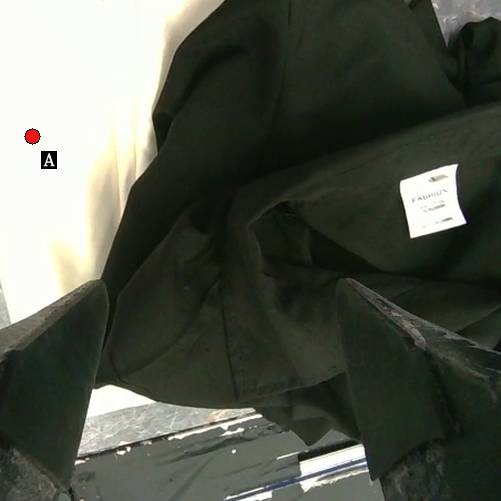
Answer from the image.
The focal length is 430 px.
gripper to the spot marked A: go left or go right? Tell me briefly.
Left, I think.
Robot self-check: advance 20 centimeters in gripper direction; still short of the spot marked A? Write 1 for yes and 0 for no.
0
